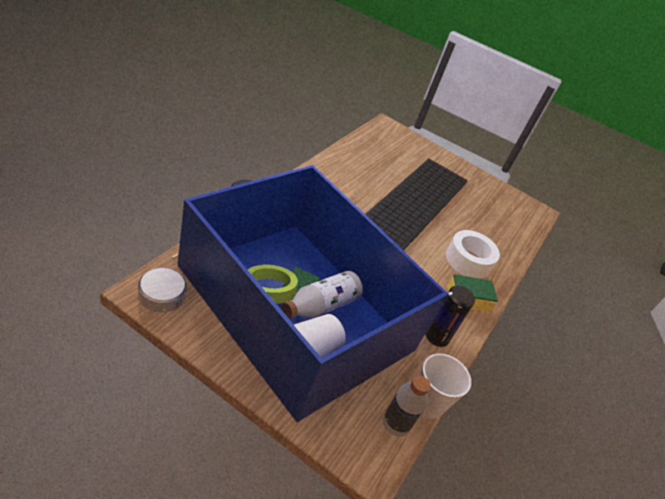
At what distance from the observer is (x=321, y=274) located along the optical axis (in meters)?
1.214

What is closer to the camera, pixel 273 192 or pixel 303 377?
pixel 303 377

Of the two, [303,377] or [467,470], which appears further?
[467,470]

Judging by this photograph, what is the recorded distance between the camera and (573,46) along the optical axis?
380.3 centimetres

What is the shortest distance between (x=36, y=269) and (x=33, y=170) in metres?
0.529

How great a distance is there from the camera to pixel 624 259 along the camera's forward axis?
282.6 cm

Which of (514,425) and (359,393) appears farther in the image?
(514,425)

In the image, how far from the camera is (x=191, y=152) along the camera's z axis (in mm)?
2561

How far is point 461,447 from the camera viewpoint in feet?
5.967

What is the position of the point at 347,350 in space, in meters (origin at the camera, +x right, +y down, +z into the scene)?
(0.023, 0.154, 0.877)

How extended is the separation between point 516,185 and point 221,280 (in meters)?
2.422

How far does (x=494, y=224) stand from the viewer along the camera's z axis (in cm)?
151.7

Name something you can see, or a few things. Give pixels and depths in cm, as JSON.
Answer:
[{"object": "can", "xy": [161, 290], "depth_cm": 103.5}]

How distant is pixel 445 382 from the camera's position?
1.042 metres

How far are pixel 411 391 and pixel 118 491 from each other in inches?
37.31

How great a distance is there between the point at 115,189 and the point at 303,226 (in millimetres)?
1277

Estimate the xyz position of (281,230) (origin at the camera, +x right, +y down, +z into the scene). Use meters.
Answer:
(-0.114, -0.042, 1.279)

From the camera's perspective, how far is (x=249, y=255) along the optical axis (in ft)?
3.939
